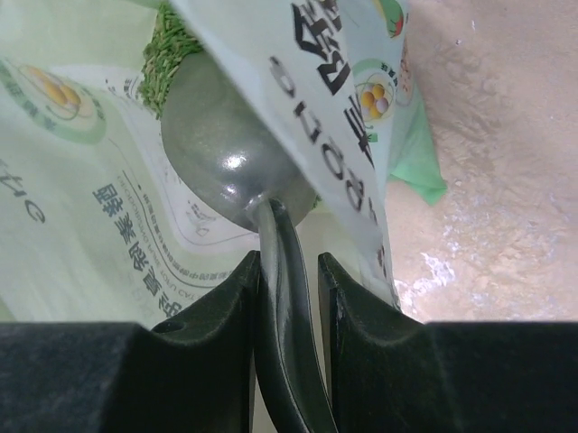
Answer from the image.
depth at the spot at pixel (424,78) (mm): 257
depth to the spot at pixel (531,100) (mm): 239
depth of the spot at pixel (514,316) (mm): 280
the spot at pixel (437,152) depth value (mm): 267
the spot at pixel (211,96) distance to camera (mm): 134
